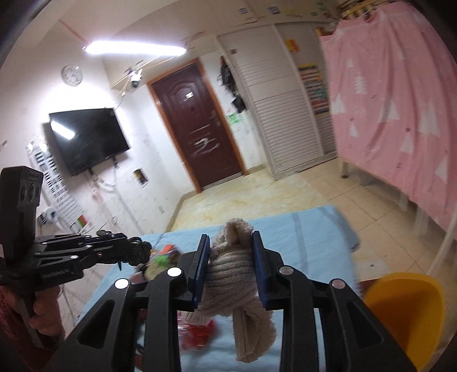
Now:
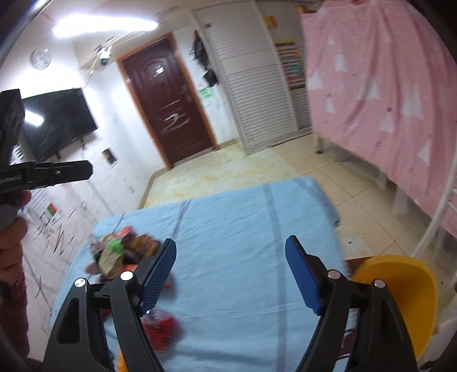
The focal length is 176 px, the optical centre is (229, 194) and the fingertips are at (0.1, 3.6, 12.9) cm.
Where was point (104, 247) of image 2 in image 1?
[150, 261]
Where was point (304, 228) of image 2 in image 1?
[325, 250]
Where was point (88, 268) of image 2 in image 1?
[133, 278]
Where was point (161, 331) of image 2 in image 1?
[204, 330]
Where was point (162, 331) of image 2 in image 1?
[205, 330]
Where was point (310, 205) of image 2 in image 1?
[331, 230]
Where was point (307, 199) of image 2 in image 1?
[329, 225]
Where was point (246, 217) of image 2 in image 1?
[278, 240]
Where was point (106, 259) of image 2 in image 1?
[153, 271]
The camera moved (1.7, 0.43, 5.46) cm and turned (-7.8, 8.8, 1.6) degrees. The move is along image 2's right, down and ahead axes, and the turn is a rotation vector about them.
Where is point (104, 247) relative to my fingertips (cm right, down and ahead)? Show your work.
Same point in image 1: (150, 261)
Lens distortion: too large to triangulate
Estimated depth ≈ 24.8 cm
Right of the camera ≈ -22.6 cm
Down from the camera ≈ 9.6 cm
From the fingertips = (right, down, depth) − fingertips = (-22.6, 9.6, 24.8) − (0.1, 3.6, 12.9) = (-22.7, 6.0, 11.9) cm
Between the fingers? no
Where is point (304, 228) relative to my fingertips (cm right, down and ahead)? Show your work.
Same point in image 1: (325, 250)
Lens distortion: too large to triangulate
Estimated depth ≈ 22.2 cm
Right of the camera ≈ 10.2 cm
Down from the camera ≈ 4.6 cm
From the fingertips = (right, down, depth) − fingertips = (10.2, 4.6, 22.2) − (0.1, 3.6, 12.9) = (10.1, 1.0, 9.3) cm
Between the fingers? no
